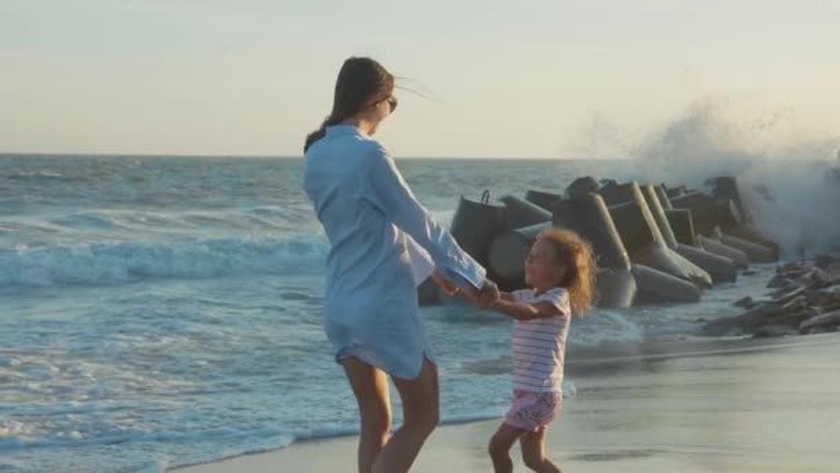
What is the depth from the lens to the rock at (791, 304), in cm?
1382.0
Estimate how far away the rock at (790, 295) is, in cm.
1493.4
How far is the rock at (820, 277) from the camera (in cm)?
1733.6
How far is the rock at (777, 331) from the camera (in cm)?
1240.6
